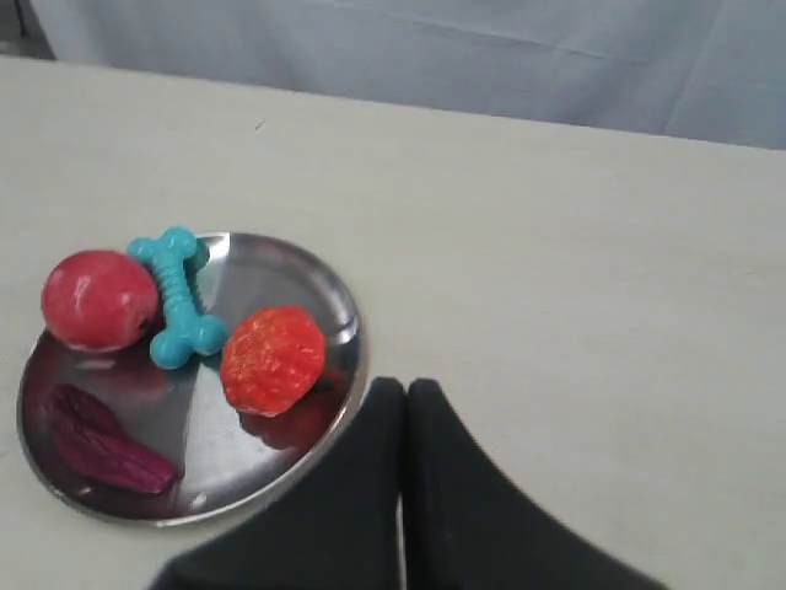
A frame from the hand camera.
> What is the distance between the camera and the orange knobbly ball in millimeters? Return JSON.
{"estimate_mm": 412}
> Does the orange knobbly ball fit in 60 mm of space side to side? Return JSON.
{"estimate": false}
> Checking: how far is the turquoise bone from my camera right now in millimeters? Return JSON.
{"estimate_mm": 498}
> What's the camera depth reading for the silver plate in millimeters? Return JSON.
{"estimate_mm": 531}
> What's the length of the vector from the silver plate located at (x=296, y=264) to the turquoise bone located at (x=181, y=295) in millimeters? Return JSON.
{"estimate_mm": 98}
